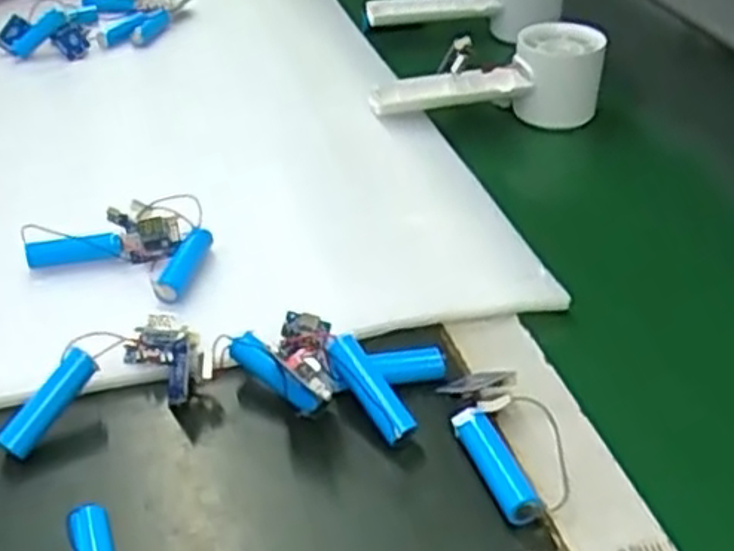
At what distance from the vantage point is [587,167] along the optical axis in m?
0.676

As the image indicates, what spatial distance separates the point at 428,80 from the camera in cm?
63.8

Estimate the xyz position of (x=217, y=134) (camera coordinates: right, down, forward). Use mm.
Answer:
(-125, -119, 768)

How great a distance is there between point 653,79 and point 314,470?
180.8 cm

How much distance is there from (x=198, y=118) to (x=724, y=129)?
1.515 metres

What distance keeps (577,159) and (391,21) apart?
0.200m

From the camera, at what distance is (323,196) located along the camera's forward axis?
0.839 m

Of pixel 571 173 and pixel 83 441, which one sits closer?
pixel 83 441

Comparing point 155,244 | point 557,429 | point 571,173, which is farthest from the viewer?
point 571,173

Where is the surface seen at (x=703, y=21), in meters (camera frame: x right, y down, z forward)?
(0.317, -0.240, 0.887)

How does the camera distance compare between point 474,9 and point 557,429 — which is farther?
point 474,9

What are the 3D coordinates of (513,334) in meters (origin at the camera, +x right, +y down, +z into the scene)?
(0.069, 0.028, 0.449)

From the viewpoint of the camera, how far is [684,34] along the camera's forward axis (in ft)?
6.343

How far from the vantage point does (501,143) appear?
66.1 cm

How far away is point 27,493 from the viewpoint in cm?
37.9

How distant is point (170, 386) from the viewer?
1.386ft

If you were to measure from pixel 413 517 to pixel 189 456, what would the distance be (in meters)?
0.095

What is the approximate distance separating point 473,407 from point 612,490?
0.200 feet

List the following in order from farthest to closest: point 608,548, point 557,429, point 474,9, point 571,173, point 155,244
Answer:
point 474,9 > point 571,173 > point 155,244 > point 557,429 > point 608,548

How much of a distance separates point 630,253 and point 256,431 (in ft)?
1.253

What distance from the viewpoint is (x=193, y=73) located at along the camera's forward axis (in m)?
0.761

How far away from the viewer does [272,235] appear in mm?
828

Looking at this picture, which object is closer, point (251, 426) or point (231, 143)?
point (251, 426)
